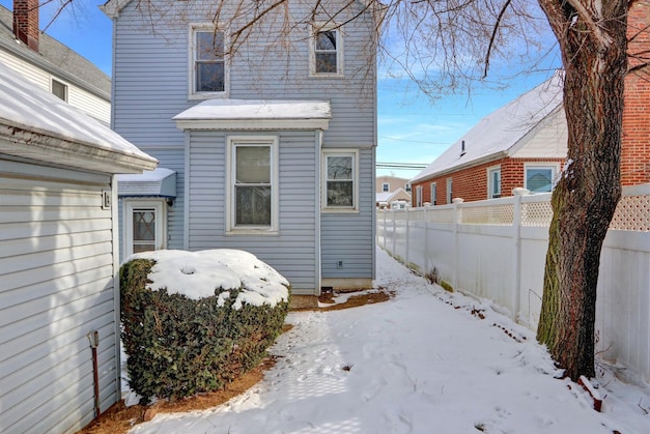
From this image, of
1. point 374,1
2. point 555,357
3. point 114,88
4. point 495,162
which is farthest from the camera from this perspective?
point 495,162

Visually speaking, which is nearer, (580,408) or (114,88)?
(580,408)

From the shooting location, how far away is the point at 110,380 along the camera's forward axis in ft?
12.2

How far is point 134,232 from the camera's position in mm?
8724

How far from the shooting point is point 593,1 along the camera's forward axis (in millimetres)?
3473

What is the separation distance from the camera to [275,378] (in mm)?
4074

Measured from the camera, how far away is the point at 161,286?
12.0 ft

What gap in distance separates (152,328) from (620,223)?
4.51 m

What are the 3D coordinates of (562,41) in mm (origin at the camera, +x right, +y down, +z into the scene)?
(2341, -1728, 3753)

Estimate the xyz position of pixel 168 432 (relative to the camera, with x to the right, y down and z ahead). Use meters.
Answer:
(-1.26, 1.73, 3.05)

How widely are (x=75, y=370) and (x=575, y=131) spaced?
5.03 meters

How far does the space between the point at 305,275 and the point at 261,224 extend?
1.29 metres

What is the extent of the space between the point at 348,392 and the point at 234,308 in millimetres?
1366

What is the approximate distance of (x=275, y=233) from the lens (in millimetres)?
7235

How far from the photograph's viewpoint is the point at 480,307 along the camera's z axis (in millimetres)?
6192

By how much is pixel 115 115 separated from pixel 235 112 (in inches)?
141

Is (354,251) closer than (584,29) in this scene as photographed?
No

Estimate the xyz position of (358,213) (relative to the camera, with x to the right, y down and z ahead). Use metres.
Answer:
(0.79, -0.08, 9.05)

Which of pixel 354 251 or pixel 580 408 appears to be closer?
pixel 580 408

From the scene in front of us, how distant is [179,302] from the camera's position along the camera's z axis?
356 centimetres

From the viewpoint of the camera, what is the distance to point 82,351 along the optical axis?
332 centimetres

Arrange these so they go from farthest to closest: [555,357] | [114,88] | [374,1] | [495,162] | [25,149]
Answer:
1. [495,162]
2. [114,88]
3. [374,1]
4. [555,357]
5. [25,149]

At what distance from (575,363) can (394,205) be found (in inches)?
1516
